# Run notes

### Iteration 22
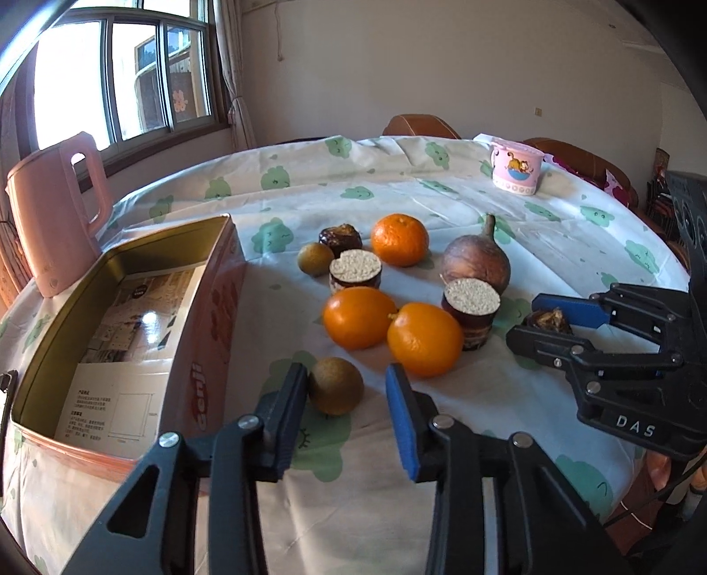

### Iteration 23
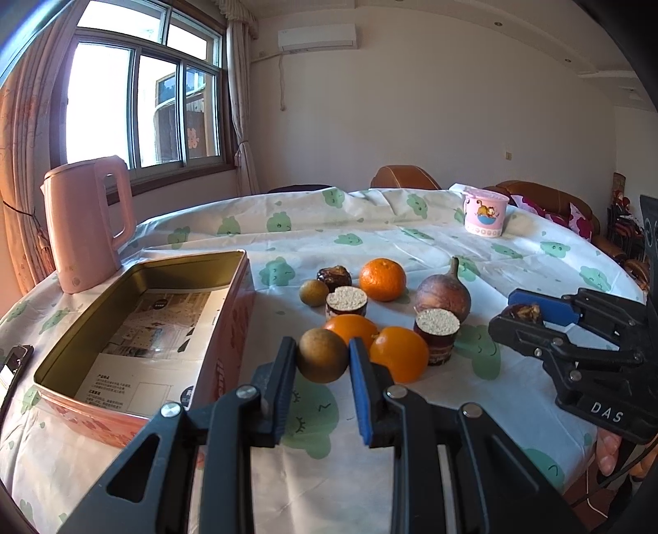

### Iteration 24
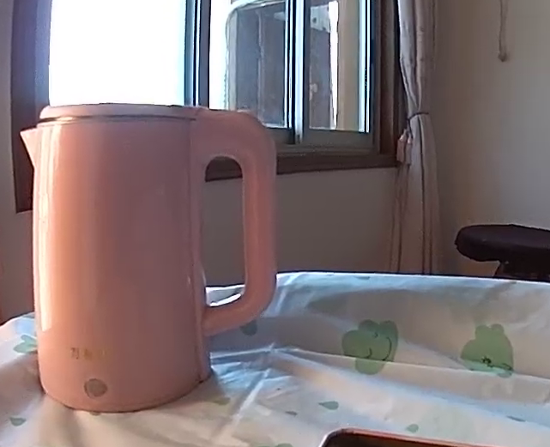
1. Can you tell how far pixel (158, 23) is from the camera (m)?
~1.399 meters.
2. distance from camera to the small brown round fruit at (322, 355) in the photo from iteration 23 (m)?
~0.106 meters.
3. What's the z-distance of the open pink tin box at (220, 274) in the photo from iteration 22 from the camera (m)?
~0.159 meters.
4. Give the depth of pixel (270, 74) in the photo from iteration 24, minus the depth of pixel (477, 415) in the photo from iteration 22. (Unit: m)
1.740 meters.
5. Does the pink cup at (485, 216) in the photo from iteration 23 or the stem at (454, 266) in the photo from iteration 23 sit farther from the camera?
The pink cup.
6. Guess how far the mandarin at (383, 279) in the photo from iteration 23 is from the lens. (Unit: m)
~0.226 meters.
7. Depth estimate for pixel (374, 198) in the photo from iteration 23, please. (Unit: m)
~0.483 meters.
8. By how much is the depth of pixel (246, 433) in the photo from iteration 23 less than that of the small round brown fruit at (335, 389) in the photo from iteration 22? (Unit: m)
0.043 meters.
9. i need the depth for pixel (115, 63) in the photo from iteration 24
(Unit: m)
~1.297 meters.
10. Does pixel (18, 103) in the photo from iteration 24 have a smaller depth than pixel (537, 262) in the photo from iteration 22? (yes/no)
No.
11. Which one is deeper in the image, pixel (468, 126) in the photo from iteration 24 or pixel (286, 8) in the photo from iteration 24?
Pixel (468, 126) in the photo from iteration 24.
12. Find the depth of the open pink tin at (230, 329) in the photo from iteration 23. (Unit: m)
~0.163 meters.
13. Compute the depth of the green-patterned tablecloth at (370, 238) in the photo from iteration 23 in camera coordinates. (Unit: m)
~0.397 meters.
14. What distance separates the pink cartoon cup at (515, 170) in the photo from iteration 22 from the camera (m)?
~0.345 meters.
